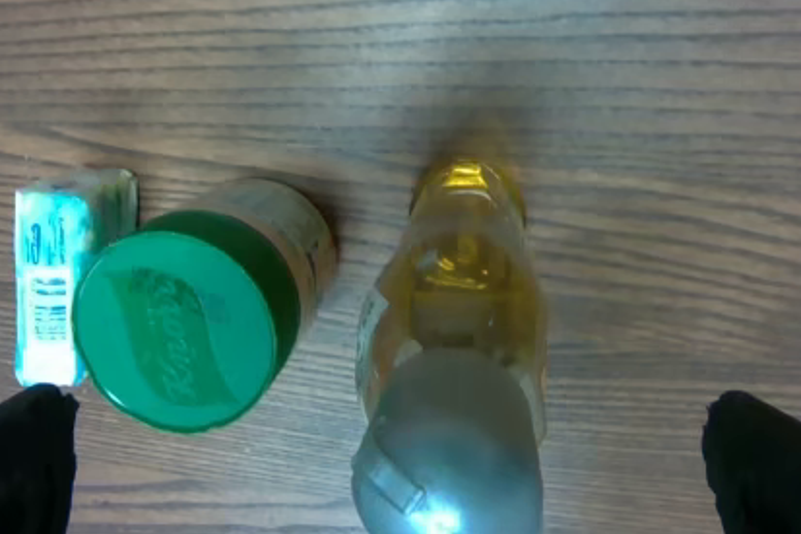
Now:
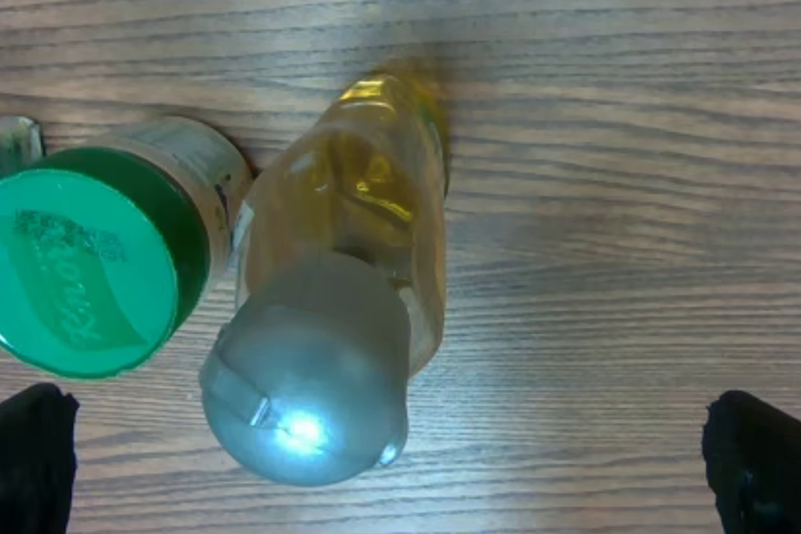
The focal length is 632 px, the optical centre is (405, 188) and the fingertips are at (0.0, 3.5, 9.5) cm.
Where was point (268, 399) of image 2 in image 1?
[424, 491]
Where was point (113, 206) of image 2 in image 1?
[223, 271]
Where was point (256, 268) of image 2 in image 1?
[388, 356]
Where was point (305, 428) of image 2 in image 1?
[453, 521]
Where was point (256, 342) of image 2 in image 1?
[410, 436]
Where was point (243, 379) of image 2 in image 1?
[401, 471]
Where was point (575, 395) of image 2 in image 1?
[631, 482]
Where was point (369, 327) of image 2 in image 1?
[504, 426]
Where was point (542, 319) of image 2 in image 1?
[603, 403]
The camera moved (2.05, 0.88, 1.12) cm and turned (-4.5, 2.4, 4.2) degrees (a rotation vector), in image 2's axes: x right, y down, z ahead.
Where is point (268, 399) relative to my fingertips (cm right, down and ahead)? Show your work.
Same point in image 1: (424, 491)
Lens distortion: small
Corrected for the turn = (424, 491) rotated by (4.5, -2.4, -4.2) degrees = (417, 431)
Disparity in x = 417 − 268 = 149 px
Pixels from centre = 417 − 405 = 12 px
Depth = (focal length × move right − pixels from centre × move ahead) / disparity = (632 × 2.05 − 12 × 1.12) / 149 = (1295.6 − 13.44) / 149 = 1282.16 / 149 = 8.6 cm
Right of the camera = (x − centre x) × depth / focal length = (268 − 405) × 8.6 / 632 = -1.9 cm
Down from the camera = (y − centre y) × depth / focal length = (399 − 188) × 8.6 / 632 = 2.9 cm
From the fingertips = (right, down, depth) − fingertips = (-1.9, 2.9, 8.6) − (0.0, 3.5, 9.5) = (-1.9, -0.6, -0.9) cm
Between the fingers? yes
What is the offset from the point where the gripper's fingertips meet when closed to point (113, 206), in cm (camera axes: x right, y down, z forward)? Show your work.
Same point in image 1: (223, 271)
Lens distortion: small
Corrected for the turn = (223, 271) rotated by (4.5, -2.4, -4.2) degrees = (200, 236)
Disparity in x = 200 − 113 = 87 px
Pixels from centre = 200 − 405 = -205 px
Depth = (focal length × move right − pixels from centre × move ahead) / disparity = (632 × 2.05 − (-205) × 1.12) / 87 = (1295.6 − (-229.6)) / 87 = 1525.2 / 87 = 17.5 cm
Right of the camera = (x − centre x) × depth / focal length = (113 − 405) × 17.5 / 632 = -8.1 cm
Down from the camera = (y − centre y) × depth / focal length = (206 − 188) × 17.5 / 632 = 0.5 cm
From the fingertips = (right, down, depth) − fingertips = (-8.1, 0.5, 17.5) − (0.0, 3.5, 9.5) = (-8.1, -3.0, 8.0) cm
Between the fingers? no
